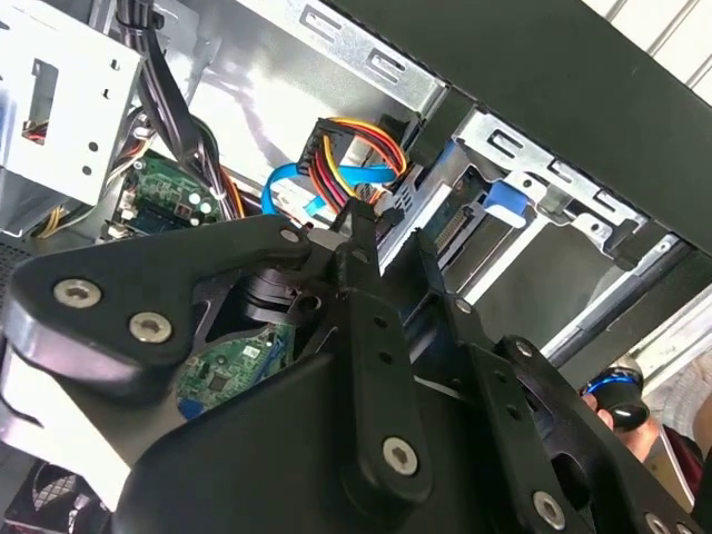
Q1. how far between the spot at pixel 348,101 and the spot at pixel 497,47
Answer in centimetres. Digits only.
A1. 18

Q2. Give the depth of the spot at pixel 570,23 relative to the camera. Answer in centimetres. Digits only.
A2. 12

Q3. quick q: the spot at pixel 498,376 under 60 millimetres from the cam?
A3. no

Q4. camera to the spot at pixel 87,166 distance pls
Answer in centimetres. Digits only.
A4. 16

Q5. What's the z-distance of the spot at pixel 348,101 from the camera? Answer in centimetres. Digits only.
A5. 30

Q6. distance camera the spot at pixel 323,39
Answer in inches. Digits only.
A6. 5

